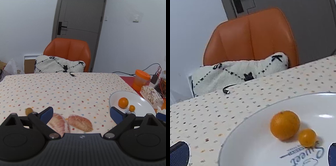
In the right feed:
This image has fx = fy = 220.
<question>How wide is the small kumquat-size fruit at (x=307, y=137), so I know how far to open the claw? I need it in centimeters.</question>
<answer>2.4 centimeters</answer>
